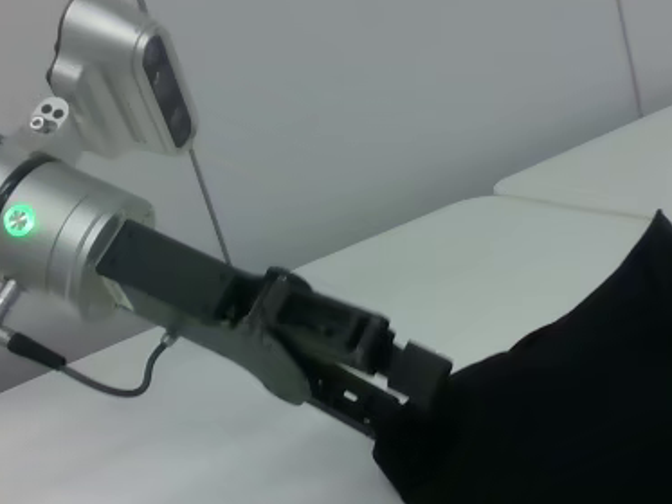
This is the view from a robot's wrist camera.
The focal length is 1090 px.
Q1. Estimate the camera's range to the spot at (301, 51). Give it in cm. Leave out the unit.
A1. 84.2

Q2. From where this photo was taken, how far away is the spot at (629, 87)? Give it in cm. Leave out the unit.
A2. 96.8

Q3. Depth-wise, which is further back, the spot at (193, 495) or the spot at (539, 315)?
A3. spot at (539, 315)

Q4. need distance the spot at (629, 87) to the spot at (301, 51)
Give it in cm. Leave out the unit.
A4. 31.2

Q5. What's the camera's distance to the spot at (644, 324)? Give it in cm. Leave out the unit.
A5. 52.8

